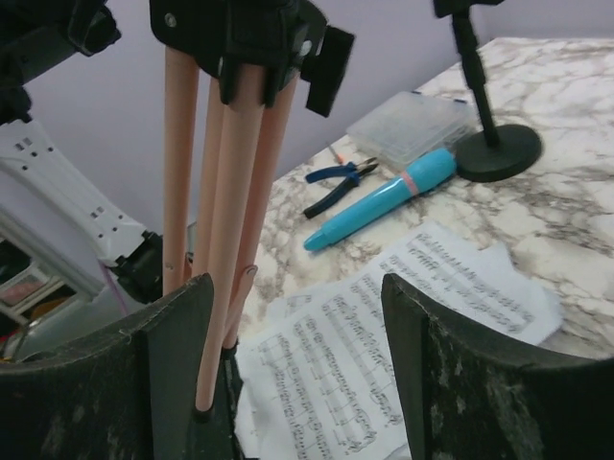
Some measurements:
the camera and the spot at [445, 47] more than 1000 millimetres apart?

No

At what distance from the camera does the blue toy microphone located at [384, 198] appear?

The blue toy microphone located at [384, 198] appears at a camera distance of 515 millimetres.

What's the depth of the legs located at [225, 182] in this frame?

Looking through the camera, the legs located at [225, 182] is about 193 millimetres away.

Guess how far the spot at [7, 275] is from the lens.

From where the picture was taken, the spot at [7, 275] is about 2213 millimetres away.

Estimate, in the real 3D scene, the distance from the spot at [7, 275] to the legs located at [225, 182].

The distance of the spot at [7, 275] from the legs located at [225, 182] is about 2695 millimetres.

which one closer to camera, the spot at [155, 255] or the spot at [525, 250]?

Of the spot at [155, 255] and the spot at [525, 250], the shallower in depth is the spot at [525, 250].

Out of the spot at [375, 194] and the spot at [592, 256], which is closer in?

Between the spot at [375, 194] and the spot at [592, 256], the one more in the foreground is the spot at [592, 256].

